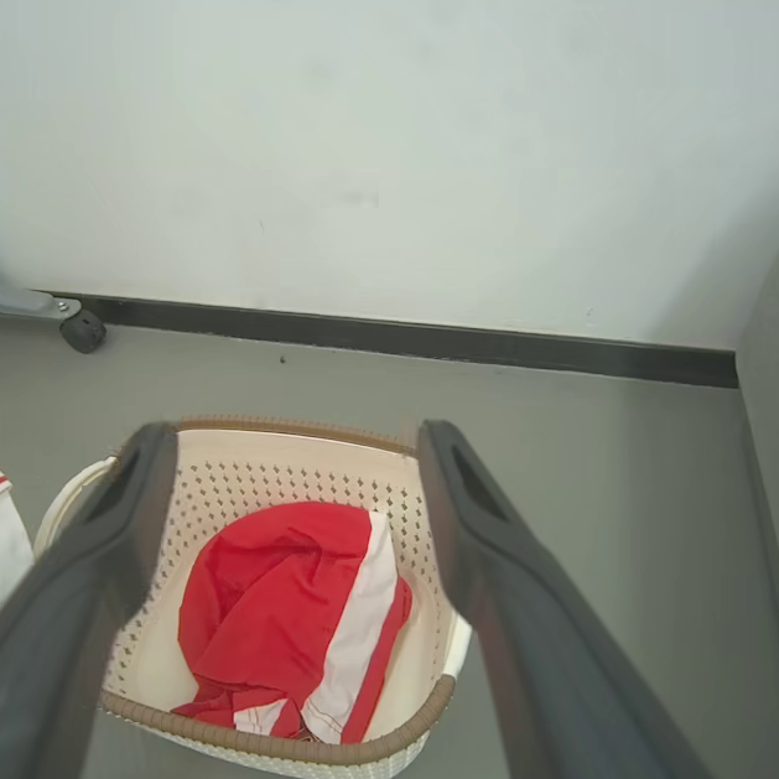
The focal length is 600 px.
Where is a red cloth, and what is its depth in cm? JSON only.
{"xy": [295, 601], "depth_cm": 49.1}
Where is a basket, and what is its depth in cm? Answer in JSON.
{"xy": [255, 465], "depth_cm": 51.8}
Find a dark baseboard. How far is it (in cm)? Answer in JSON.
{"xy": [453, 343], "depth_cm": 70.1}
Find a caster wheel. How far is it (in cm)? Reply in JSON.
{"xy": [79, 328], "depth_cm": 81.0}
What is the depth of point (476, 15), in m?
0.47
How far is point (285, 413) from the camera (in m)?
0.70
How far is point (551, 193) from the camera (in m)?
0.55
